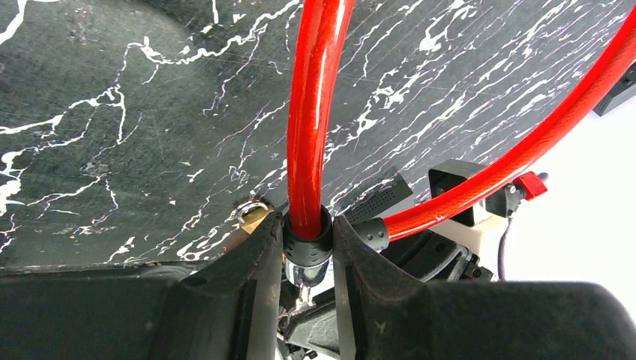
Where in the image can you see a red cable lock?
(309,112)

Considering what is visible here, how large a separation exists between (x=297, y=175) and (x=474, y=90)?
0.287m

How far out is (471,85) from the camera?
0.318m

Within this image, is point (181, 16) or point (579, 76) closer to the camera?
point (181, 16)

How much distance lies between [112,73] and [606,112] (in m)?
0.792

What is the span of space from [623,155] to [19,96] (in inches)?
33.14

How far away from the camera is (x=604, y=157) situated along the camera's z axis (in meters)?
0.609

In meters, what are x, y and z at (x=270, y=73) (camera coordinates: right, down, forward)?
(-0.025, -0.064, 0.191)

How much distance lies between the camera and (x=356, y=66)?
0.220 m

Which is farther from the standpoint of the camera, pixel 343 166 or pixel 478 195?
pixel 343 166

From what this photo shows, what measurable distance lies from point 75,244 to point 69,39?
17.3 cm

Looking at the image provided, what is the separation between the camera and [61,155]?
171mm

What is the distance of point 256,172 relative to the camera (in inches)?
10.77

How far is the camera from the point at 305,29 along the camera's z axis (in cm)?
9.6

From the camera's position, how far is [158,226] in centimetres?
27.4

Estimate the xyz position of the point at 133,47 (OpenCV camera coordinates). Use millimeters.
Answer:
(-79, -60, 142)

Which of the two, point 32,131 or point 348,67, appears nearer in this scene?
point 32,131

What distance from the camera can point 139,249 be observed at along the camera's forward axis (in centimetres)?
29.0
